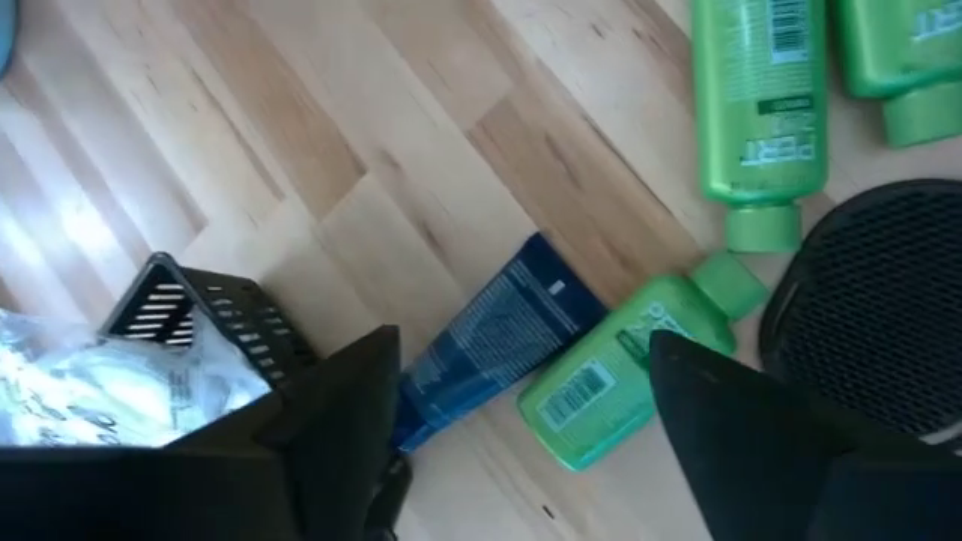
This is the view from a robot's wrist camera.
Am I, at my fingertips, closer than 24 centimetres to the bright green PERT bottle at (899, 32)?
Yes

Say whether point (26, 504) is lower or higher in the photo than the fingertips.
Lower

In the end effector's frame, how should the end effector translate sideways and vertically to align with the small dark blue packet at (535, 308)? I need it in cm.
1.1 centimetres right / 2.7 centimetres down

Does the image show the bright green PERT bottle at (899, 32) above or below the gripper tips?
Above

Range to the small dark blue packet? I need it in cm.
About 20.1 centimetres

